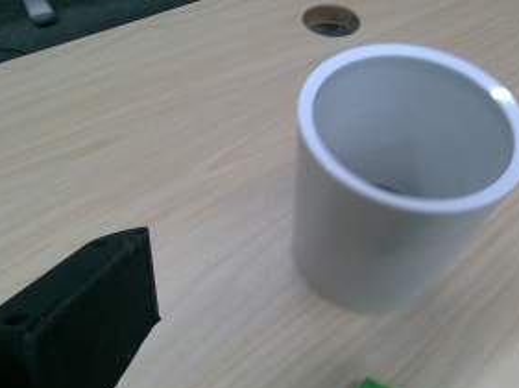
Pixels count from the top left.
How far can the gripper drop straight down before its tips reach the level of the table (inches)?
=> 3.8 in
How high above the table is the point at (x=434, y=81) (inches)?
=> 3.5 in
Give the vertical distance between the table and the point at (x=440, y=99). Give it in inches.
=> 3.2 in
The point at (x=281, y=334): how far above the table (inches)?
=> 0.0 in
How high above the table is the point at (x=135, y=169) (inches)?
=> 0.0 in
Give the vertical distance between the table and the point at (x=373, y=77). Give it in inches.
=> 3.4 in
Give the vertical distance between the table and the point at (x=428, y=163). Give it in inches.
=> 1.8 in
